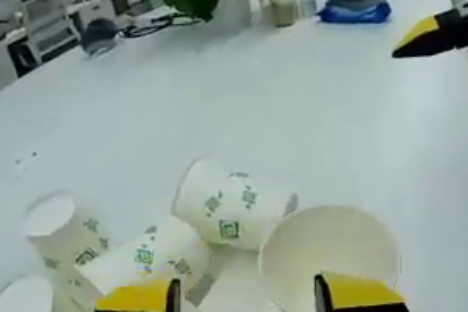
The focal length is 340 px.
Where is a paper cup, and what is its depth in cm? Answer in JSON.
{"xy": [233, 209], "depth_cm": 23.5}
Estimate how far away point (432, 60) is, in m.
0.51
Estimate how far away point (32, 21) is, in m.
2.39
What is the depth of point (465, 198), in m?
0.25
